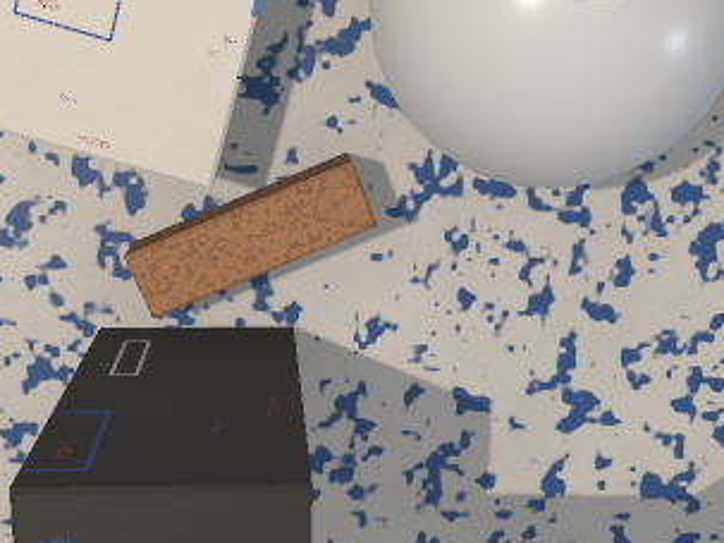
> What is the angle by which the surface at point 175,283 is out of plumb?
90 degrees
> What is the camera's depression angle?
77 degrees
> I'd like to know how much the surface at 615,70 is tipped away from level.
23 degrees
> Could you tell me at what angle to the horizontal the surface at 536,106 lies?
37 degrees
